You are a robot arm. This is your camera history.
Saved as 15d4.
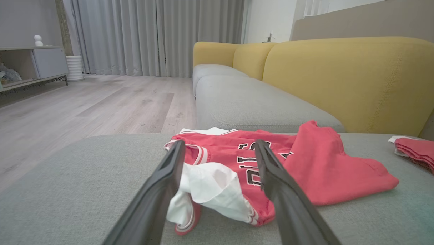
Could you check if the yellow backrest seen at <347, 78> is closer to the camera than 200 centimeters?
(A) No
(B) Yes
(B) Yes
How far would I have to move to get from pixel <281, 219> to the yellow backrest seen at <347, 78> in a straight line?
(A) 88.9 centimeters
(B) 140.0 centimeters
(A) 88.9 centimeters
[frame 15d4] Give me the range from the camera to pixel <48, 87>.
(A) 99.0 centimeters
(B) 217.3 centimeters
(B) 217.3 centimeters
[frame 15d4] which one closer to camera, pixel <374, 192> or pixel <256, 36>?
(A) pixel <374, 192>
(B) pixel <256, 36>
(A) pixel <374, 192>
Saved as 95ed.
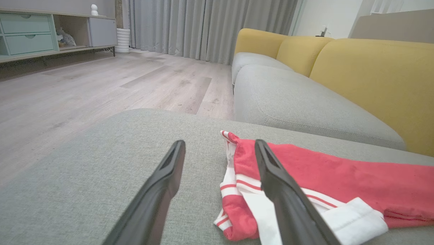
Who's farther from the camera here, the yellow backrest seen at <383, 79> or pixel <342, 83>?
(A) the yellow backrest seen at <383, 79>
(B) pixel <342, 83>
(B) pixel <342, 83>
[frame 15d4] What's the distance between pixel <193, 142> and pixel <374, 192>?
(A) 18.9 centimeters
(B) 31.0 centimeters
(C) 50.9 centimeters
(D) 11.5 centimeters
(B) 31.0 centimeters
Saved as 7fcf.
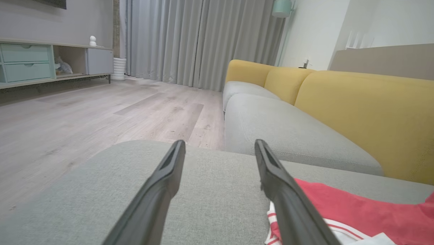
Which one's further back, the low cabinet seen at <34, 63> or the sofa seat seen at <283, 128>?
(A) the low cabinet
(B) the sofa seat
(A) the low cabinet
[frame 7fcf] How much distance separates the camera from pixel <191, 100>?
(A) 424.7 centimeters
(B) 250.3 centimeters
(B) 250.3 centimeters
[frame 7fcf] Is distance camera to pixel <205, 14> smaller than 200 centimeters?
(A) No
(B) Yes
(A) No
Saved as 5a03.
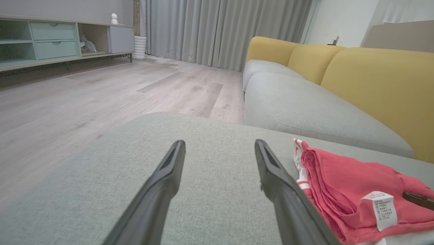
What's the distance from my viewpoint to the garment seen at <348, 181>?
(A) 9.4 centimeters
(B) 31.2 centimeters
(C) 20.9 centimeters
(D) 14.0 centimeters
(C) 20.9 centimeters
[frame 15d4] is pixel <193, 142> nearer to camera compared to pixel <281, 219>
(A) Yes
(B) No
(B) No
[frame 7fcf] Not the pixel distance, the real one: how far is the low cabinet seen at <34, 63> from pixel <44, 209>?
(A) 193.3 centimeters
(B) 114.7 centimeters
(A) 193.3 centimeters
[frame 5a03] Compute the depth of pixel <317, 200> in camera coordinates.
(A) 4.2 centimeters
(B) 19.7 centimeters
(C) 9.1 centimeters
(B) 19.7 centimeters
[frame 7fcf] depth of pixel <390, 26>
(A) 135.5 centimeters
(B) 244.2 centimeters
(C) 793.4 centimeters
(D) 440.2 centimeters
(A) 135.5 centimeters
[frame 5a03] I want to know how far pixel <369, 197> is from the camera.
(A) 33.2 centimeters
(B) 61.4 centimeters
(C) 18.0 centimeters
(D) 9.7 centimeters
(C) 18.0 centimeters
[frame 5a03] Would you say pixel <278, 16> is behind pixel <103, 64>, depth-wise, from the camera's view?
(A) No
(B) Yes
(B) Yes
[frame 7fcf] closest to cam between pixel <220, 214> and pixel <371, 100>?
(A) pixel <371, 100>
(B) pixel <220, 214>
(B) pixel <220, 214>
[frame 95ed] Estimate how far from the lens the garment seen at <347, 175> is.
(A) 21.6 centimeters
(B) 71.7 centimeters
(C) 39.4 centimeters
(A) 21.6 centimeters
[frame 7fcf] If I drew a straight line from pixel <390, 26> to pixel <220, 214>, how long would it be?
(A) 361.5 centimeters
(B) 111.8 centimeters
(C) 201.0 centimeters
(C) 201.0 centimeters
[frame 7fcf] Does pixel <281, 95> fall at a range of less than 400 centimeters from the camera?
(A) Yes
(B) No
(A) Yes
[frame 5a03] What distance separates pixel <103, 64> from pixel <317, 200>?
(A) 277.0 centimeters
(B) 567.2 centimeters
(A) 277.0 centimeters
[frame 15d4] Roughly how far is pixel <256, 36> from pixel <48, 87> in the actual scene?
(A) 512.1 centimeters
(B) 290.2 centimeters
(B) 290.2 centimeters
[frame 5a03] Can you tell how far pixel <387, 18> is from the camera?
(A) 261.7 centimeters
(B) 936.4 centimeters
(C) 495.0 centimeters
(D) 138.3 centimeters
(D) 138.3 centimeters
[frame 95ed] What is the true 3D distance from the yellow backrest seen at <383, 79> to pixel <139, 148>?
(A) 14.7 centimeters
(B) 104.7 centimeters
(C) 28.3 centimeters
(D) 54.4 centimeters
(B) 104.7 centimeters
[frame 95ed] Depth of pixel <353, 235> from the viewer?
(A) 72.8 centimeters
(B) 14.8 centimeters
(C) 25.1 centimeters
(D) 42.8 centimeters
(B) 14.8 centimeters
